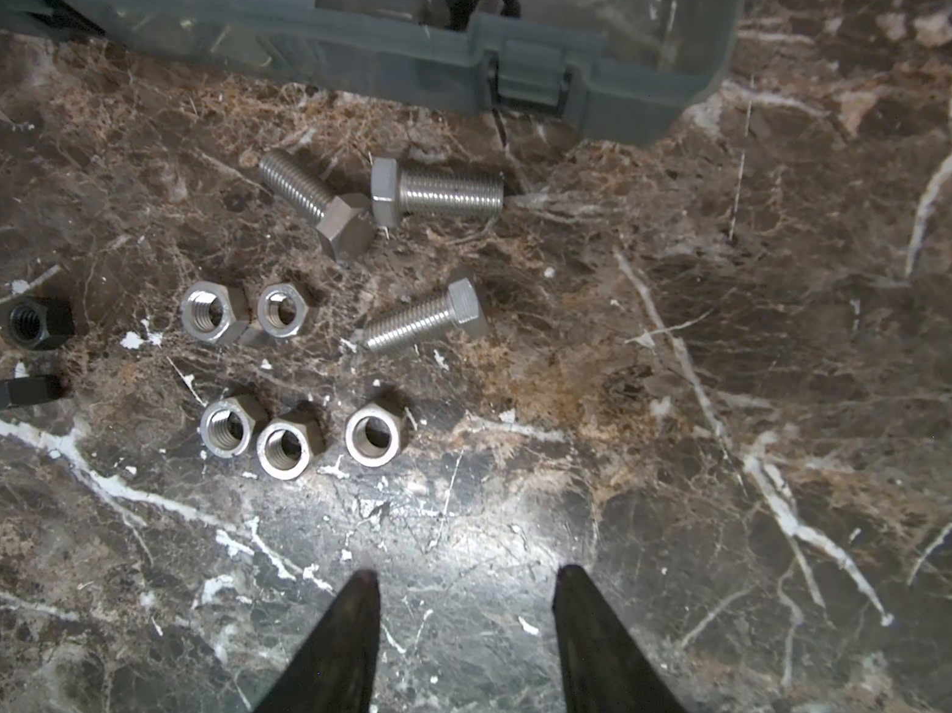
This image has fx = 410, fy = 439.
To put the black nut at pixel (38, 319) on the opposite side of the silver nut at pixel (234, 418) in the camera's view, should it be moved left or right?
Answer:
Right
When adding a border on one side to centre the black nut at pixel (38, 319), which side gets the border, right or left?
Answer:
Left
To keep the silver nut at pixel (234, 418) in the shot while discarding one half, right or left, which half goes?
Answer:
Right
